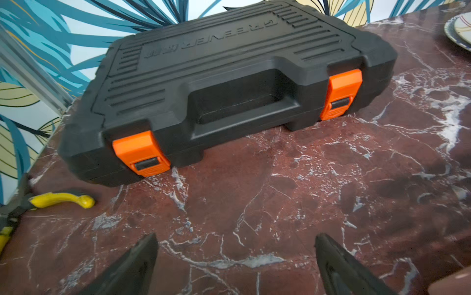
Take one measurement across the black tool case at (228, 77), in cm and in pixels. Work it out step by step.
True size ≈ 34.6 cm
Edge pixels: (64, 130), (369, 32)
Apparent size = √((369 − 64)² + (130 − 32)²) = 320 px
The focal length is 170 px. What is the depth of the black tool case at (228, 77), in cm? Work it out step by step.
Depth = focal length × true size ÷ apparent size = 170 × 34.6 ÷ 320 = 18.4 cm
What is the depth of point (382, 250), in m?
0.136
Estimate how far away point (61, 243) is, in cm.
17.3
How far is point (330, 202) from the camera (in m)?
0.164
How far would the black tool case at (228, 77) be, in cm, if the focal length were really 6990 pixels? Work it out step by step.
Depth = focal length × true size ÷ apparent size = 6990 × 34.6 ÷ 320 = 755.8 cm
